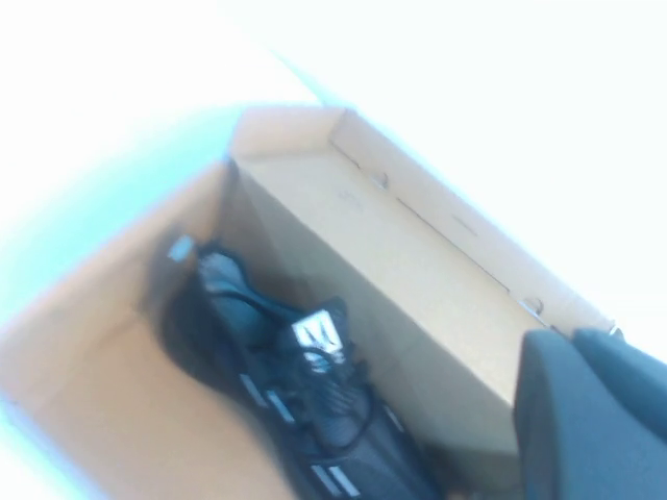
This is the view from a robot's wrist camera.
If you measured straight from pixel (615, 260) to pixel (163, 203) with a ruler, what would you get? Round it. Spell it out.
thirty-nine centimetres
The shoe at pixel (303, 407): more than 20 centimetres from the lens or not?
yes
I'm wondering how far pixel (145, 465) is from the shoe at pixel (303, 407). Round it. Spell it out.
twelve centimetres
Seen from the camera, which is farther off, pixel (39, 343) or pixel (604, 342)?
pixel (39, 343)
Relative to the camera, is pixel (615, 260) farther off than pixel (163, 203)?
yes
